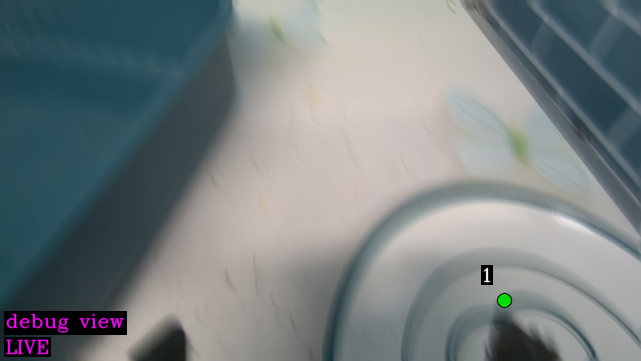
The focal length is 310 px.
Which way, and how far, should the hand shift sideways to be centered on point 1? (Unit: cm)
right: 9.1
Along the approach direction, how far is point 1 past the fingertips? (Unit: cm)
5.0
